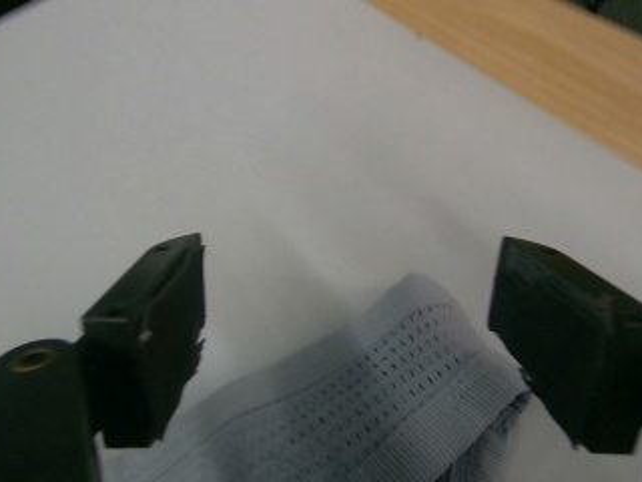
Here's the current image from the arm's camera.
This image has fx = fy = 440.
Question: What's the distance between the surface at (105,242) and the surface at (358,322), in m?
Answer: 0.113 m.

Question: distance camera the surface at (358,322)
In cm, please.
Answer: 14.4 cm.

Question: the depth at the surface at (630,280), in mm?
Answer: 155 mm.

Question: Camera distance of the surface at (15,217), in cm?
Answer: 19.1 cm.

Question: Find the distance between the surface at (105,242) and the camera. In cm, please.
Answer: 18.1 cm.

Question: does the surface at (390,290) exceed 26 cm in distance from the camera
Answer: No.

